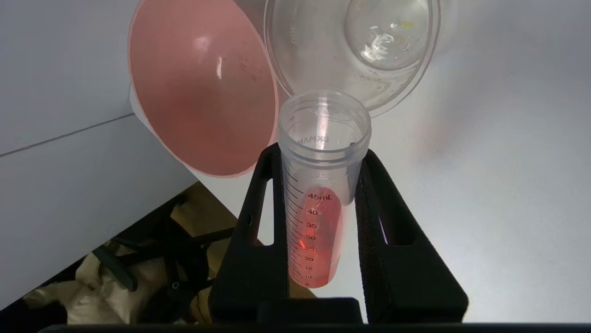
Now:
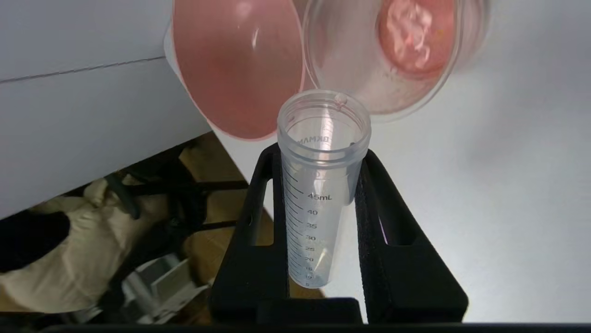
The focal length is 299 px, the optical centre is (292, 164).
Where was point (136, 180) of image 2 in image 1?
[130, 249]
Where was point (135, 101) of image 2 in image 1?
[110, 164]
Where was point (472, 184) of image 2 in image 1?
[482, 170]
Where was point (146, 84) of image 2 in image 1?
[118, 145]
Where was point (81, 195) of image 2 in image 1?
[74, 278]
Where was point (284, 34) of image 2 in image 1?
[249, 60]
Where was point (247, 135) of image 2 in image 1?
[232, 171]
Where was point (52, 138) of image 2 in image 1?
[24, 223]
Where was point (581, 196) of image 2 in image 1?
out of view
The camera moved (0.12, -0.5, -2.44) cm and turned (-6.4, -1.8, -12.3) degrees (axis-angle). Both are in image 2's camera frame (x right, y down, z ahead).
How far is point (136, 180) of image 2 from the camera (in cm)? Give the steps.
Same point in image 1: (130, 249)
Lens distortion: small
With the camera's turn undone = (130, 249) rotated by (6.4, 1.8, 12.3) degrees = (134, 179)
Parallax in x = 134 - 136 = -2 px, too small to triangulate
Estimated depth ≈ 98.5 cm
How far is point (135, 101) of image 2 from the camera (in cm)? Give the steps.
Same point in image 1: (110, 164)
Lens distortion: small
With the camera's turn undone = (110, 164) rotated by (6.4, 1.8, 12.3) degrees = (128, 93)
Parallax in y = 93 - 101 = -8 px, too small to triangulate
Estimated depth ≈ 49.0 cm
